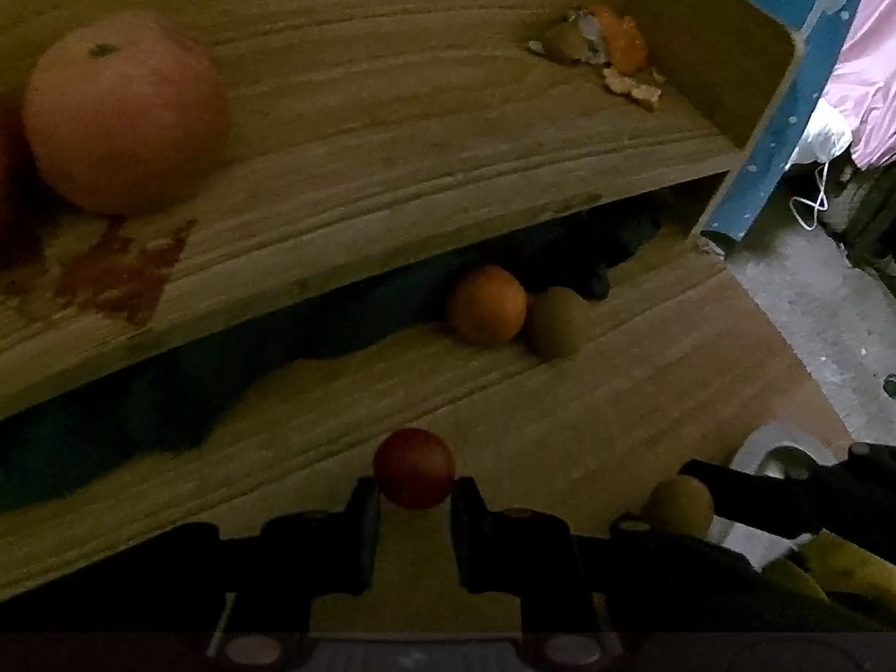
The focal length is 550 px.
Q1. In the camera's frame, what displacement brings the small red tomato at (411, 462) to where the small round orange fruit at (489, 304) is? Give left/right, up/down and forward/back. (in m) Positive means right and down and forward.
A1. (0.030, -0.051, 0.050)

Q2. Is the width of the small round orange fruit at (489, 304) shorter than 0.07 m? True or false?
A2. True

